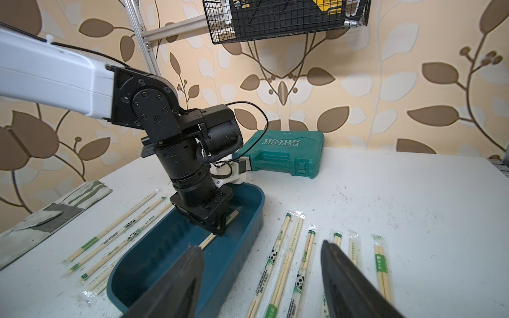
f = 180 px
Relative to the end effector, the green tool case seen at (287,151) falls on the right.
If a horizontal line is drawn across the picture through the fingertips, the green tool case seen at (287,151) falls above it.
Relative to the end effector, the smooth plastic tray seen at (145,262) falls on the left.
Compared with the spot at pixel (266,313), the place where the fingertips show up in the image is higher.
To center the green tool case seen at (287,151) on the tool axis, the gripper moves 0.08 metres to the right and 0.13 metres down.
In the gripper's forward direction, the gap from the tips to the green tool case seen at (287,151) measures 0.39 metres.
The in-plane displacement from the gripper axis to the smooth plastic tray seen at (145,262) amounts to 0.19 metres to the left and 0.20 metres down.
